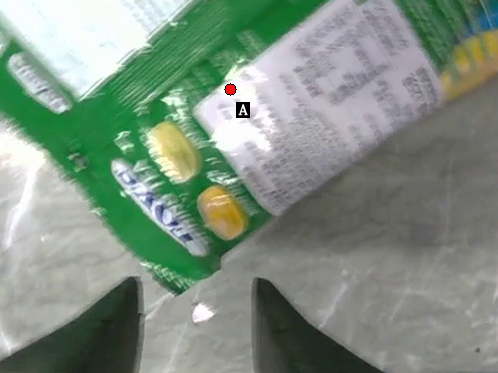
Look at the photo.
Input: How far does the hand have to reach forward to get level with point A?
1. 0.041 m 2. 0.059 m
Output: 1. 0.041 m
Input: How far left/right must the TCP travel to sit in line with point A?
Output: right by 0.010 m
